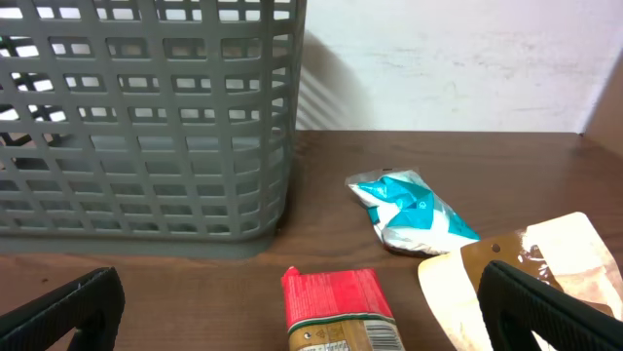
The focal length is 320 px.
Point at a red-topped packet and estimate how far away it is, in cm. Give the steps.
Position in the image: (340, 311)
Edges: (285, 308), (389, 308)
Apparent size = 389 - 285 = 104 px
Actual size ≈ 8.4 cm
Depth = focal length · actual size / apparent size = 320 · 8.4 / 104 = 25.8 cm
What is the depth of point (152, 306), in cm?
27.6
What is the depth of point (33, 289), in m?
0.288
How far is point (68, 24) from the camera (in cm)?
18.6
